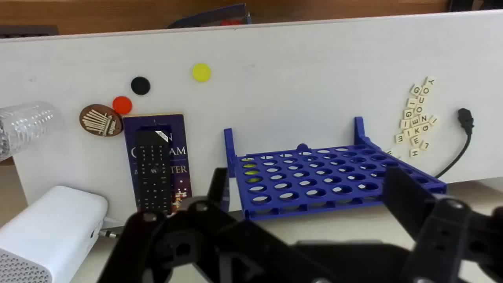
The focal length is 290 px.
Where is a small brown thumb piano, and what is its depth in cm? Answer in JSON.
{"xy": [100, 120], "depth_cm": 50.2}
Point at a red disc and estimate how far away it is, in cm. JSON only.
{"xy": [122, 104], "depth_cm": 51.7}
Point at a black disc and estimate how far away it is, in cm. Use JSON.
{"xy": [140, 85], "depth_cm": 51.2}
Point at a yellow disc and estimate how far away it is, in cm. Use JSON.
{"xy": [201, 72], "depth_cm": 52.3}
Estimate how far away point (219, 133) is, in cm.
56.0
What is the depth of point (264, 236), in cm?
9.0
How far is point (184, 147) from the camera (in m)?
0.530
